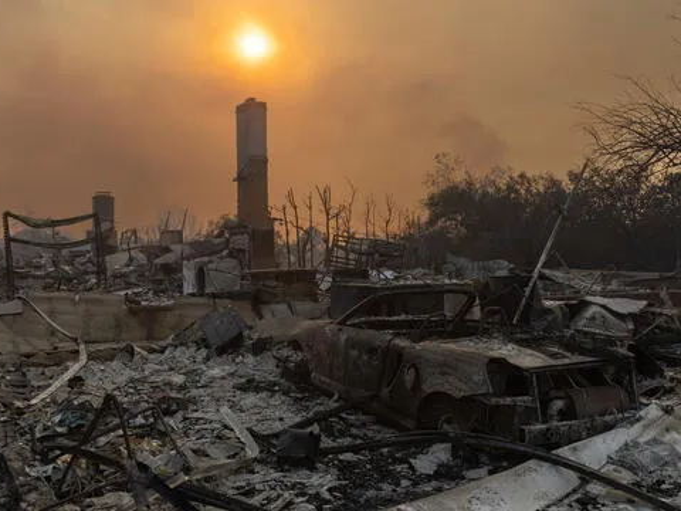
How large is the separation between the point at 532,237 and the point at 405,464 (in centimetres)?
2778

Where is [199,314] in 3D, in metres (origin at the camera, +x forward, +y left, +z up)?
(13.58, 3.00, -1.25)

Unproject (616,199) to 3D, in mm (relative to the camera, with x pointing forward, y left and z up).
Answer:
(24373, -10293, 2092)

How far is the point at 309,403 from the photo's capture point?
25.8ft

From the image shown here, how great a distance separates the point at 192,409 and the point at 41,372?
3797 millimetres

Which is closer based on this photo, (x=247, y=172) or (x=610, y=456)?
(x=610, y=456)

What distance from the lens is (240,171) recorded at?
1160 inches

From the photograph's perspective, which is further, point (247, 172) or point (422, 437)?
point (247, 172)

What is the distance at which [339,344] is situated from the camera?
7.40 metres

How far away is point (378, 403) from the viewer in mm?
6645

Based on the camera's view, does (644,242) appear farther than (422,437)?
Yes

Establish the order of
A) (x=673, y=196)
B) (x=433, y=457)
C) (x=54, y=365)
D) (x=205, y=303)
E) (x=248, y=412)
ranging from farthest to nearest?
1. (x=673, y=196)
2. (x=205, y=303)
3. (x=54, y=365)
4. (x=248, y=412)
5. (x=433, y=457)

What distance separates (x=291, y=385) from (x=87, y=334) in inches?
218

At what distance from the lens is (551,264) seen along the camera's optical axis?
102 feet

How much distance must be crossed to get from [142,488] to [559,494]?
296 centimetres

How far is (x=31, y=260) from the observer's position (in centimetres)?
3280

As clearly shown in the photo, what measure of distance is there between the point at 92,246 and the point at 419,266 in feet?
56.7

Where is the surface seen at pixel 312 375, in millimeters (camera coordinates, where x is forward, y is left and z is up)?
(7981, 346, -1490)

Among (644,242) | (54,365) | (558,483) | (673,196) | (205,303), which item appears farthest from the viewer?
(644,242)

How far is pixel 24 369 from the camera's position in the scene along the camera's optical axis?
33.0 ft

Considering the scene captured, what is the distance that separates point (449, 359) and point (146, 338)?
8707 mm

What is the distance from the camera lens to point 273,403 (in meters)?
7.96

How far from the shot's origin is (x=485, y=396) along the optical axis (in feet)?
17.8
